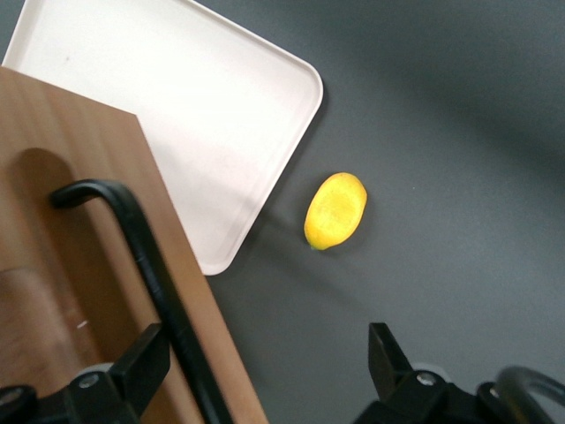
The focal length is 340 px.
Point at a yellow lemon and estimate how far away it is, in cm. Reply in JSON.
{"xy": [338, 203], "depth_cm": 34.6}
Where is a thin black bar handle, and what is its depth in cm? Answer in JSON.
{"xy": [73, 194], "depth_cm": 15.0}
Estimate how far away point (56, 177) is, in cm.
16.0
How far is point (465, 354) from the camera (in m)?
0.376
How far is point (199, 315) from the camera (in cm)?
20.6
